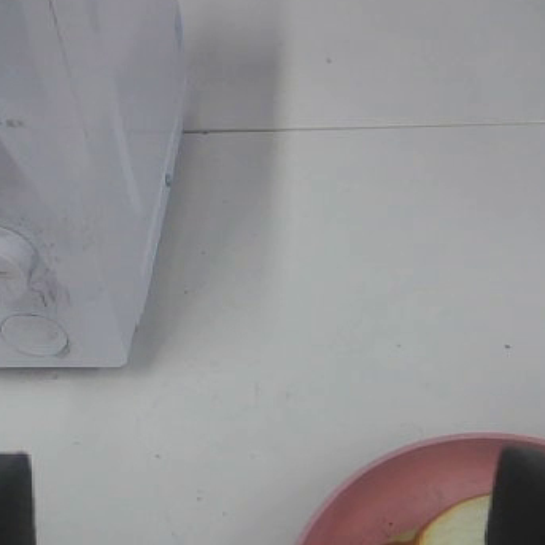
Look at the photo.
The axial distance from the jaws to the pink plate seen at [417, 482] is 8.8in.
Compared with the jaws, the pink plate is off to the right.
